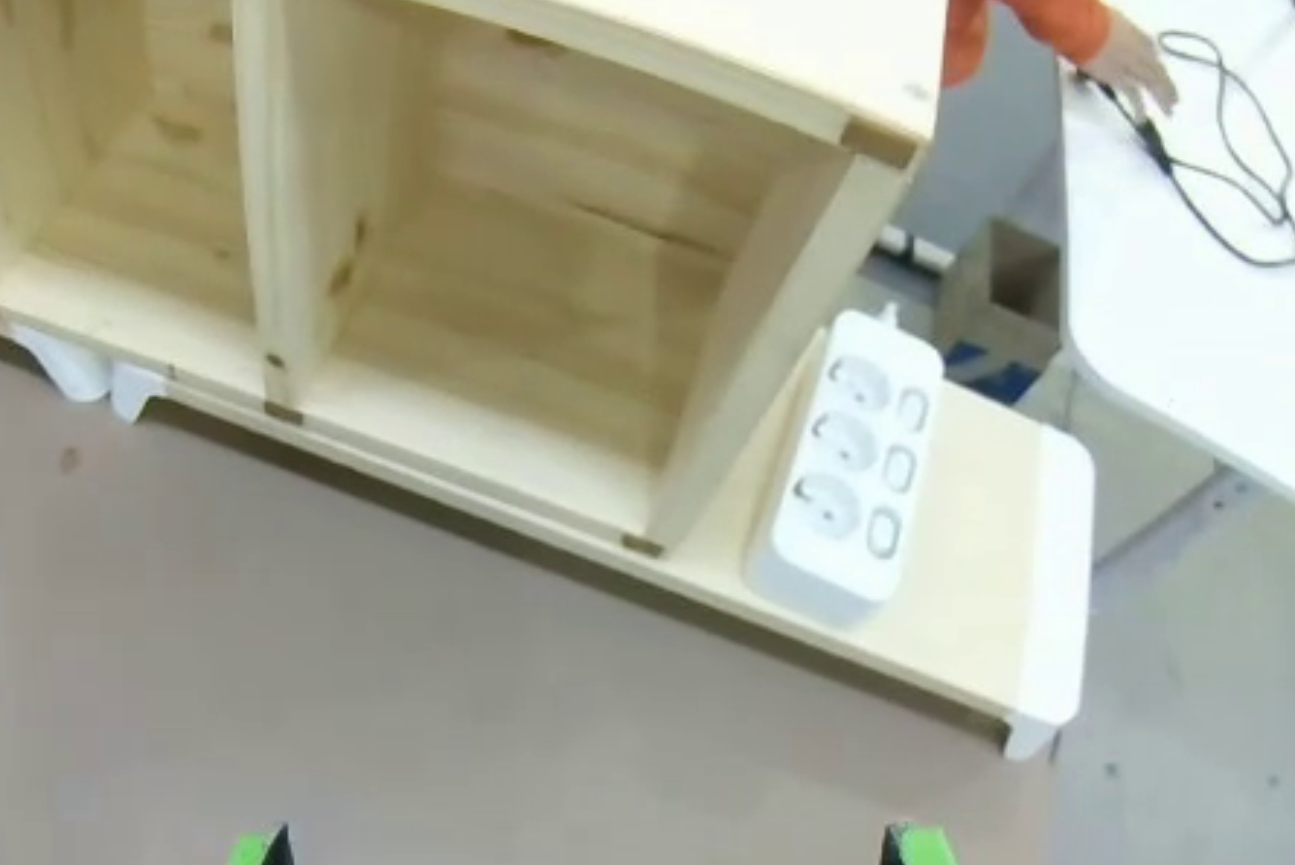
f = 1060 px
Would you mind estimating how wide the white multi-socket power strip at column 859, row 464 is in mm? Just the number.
74
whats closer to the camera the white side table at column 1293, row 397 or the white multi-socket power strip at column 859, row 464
white multi-socket power strip
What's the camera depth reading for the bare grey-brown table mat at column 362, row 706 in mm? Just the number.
518
